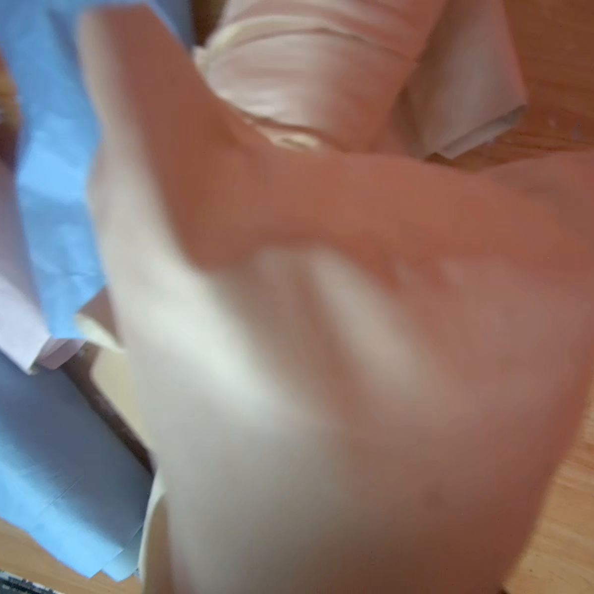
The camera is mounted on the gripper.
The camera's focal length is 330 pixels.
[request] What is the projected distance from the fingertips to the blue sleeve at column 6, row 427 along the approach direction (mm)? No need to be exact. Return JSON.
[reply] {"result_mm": 54}
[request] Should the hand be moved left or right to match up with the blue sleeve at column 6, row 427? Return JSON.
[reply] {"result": "left"}
